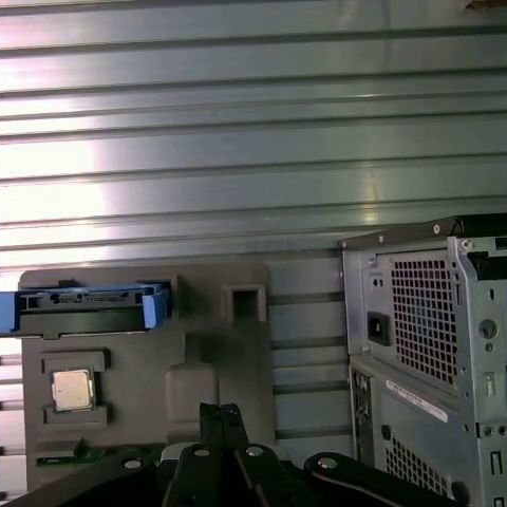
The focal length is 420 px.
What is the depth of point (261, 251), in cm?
37.5
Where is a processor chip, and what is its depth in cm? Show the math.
Pixel: (72, 385)
Endpoints: (71, 369), (74, 410)
Apparent size = sqrt((74 - 71)**2 + (410 - 369)**2) = 41 px
Physical size ~ 3.4 cm
Depth = focal length * physical size / apparent size = 420 * 3.4 / 41 = 34.8 cm
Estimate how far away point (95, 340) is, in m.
0.36
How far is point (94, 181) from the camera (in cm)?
37.7
